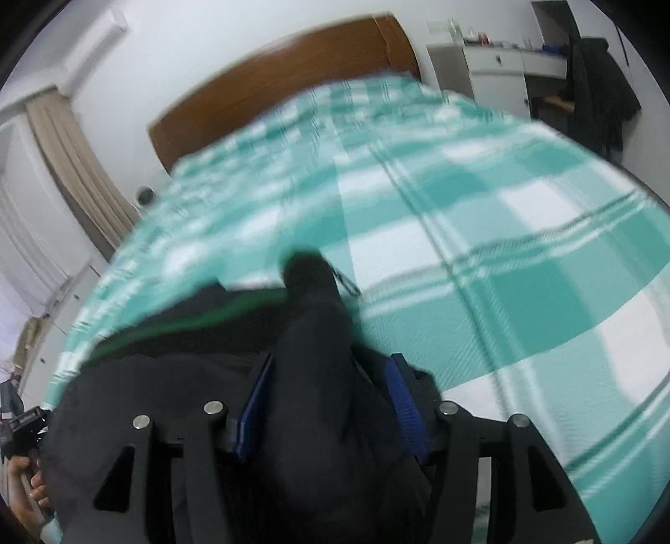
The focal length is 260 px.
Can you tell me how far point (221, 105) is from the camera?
4.148 ft

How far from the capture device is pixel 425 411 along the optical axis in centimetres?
7.1

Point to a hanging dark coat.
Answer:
(599,92)

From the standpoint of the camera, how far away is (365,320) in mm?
193

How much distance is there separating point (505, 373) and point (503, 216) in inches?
6.38

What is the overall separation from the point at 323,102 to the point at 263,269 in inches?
44.70

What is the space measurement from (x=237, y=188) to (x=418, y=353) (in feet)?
2.218

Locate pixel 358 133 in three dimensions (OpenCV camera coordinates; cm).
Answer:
(8.4, -45.3, 63.9)

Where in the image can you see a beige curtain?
(71, 159)

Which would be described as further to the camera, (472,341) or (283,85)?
(283,85)

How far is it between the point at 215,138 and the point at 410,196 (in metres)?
1.692

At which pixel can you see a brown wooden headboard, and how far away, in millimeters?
(272, 84), 1197 millimeters

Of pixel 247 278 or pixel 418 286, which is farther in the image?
pixel 247 278

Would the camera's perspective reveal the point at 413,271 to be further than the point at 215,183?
No

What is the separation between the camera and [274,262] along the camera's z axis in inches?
11.71

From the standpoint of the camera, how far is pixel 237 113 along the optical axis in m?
1.307

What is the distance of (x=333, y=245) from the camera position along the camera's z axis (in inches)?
10.87

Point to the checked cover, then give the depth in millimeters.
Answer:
(503,251), 181 millimeters

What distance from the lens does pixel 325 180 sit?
1.393 ft

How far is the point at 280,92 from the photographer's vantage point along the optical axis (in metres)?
1.236

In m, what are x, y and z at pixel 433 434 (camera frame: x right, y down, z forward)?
(0.030, 0.042, 0.062)
